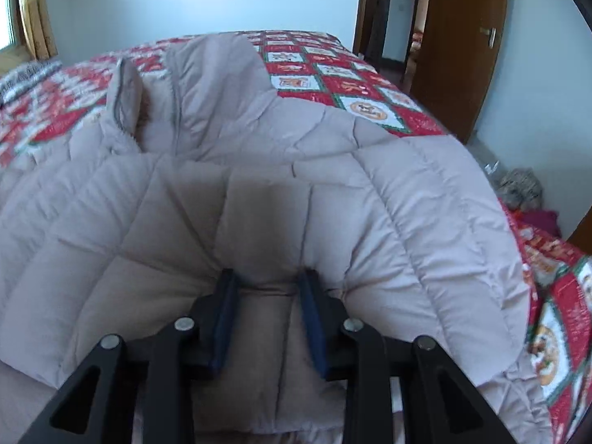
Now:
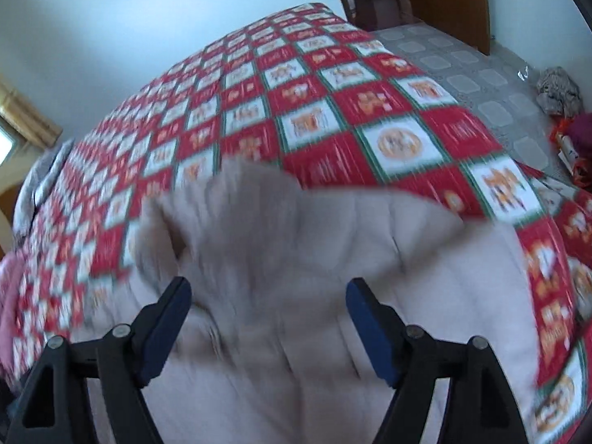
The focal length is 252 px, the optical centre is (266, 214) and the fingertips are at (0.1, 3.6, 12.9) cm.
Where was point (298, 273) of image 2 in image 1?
[255, 137]
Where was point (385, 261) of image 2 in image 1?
[343, 144]
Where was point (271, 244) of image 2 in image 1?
[234, 119]
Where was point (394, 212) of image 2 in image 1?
[358, 123]
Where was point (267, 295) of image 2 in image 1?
[217, 146]
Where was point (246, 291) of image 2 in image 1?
[197, 143]
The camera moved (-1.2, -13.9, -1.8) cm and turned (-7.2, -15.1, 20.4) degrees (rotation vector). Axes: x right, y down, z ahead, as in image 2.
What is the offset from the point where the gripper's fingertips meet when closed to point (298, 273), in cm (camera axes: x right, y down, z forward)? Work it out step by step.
Same point in image 1: (255, 137)
Lens distortion: small
Without the rotation = (255, 137) rotated by (7.2, 15.1, -20.4) degrees = (288, 98)
Parallax in y = 98 - 273 = -175 px
Pixels from centre = 98 - 214 = -116 px
Depth = (focal length * move down - pixels from centre * move ahead) / parallax = (252 * (-13.9) - (-116) * (-1.8)) / (-175) = (-3502.8 - 208.8) / (-175) = -3711.6 / (-175) = 21.2 cm
Right of the camera ≈ 2.8 cm
Down from the camera ≈ 5.1 cm
From the fingertips = (right, down, depth) - fingertips = (2.8, 5.1, 21.2) - (0.1, 3.6, 12.9) = (2.7, 1.5, 8.3) cm
Would closing now pinch that exact spot? no
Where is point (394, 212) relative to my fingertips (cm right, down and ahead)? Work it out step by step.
Same point in image 1: (358, 123)
Lens distortion: too large to triangulate
Depth ≈ 19.0 cm
Right of the camera ≈ 10.7 cm
Down from the camera ≈ -0.2 cm
From the fingertips = (right, down, depth) - fingertips = (10.7, -0.2, 19.0) - (0.1, 3.6, 12.9) = (10.6, -3.8, 6.1) cm
Would closing now pinch that exact spot? no
